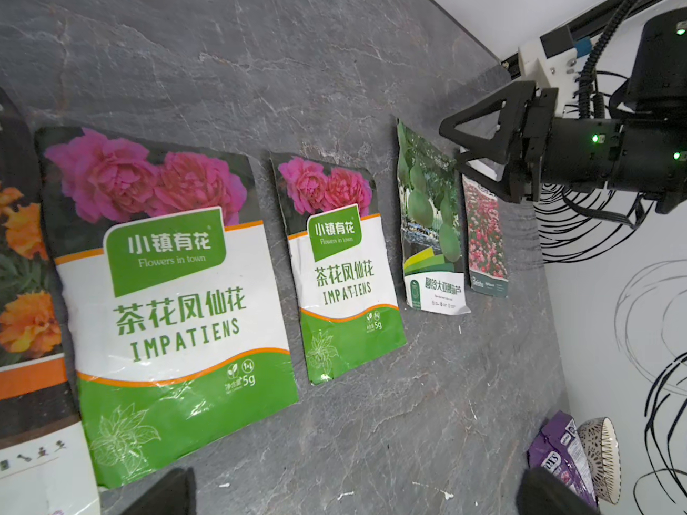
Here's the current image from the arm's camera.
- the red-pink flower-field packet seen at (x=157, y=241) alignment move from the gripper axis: Left by 3.8 inches, then up by 1.0 inches
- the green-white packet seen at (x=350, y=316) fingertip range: 6.6 inches
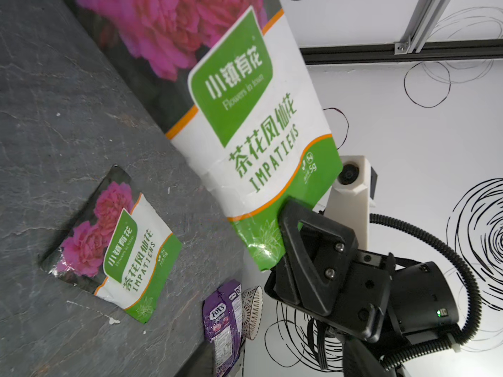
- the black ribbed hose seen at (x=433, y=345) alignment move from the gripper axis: Right by 6.0 inches, then down by 5.1 inches
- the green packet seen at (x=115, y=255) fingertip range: 8.3 inches
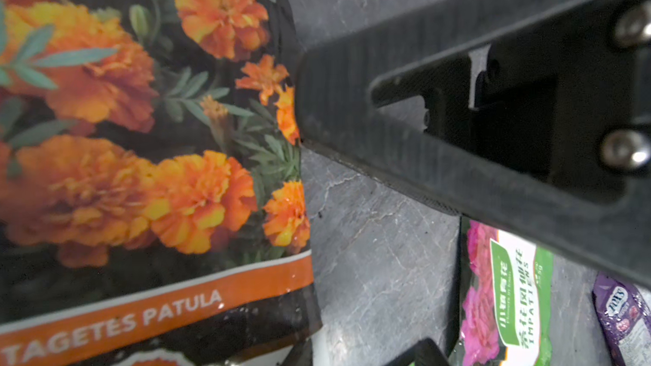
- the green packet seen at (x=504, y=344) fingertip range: 5.2 inches
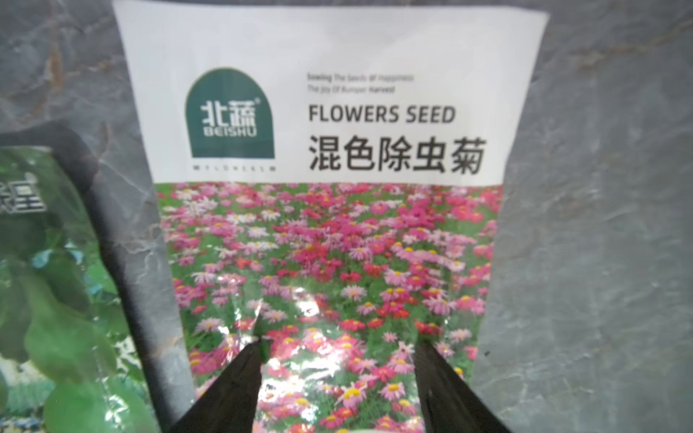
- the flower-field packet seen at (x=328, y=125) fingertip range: 3.1 inches
